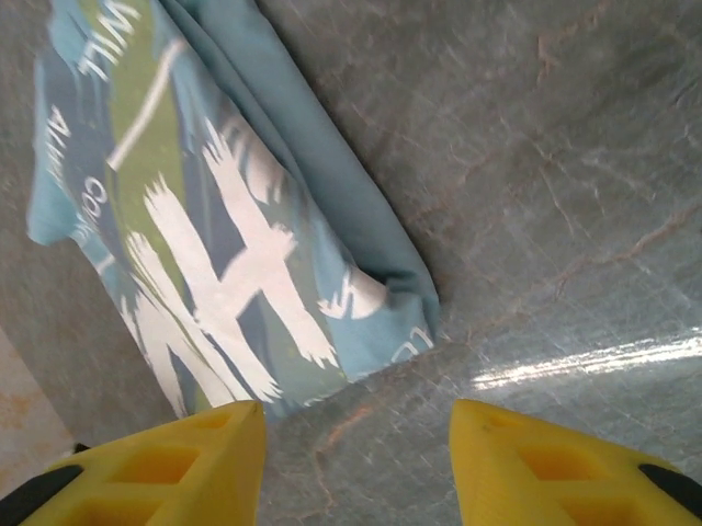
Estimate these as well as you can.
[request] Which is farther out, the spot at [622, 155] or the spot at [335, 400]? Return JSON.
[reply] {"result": "spot at [335, 400]"}
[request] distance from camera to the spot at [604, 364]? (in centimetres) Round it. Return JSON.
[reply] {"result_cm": 16}
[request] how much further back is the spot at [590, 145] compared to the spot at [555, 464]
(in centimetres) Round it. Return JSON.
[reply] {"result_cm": 7}
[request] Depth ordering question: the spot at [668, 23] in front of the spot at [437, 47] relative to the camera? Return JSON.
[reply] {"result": true}
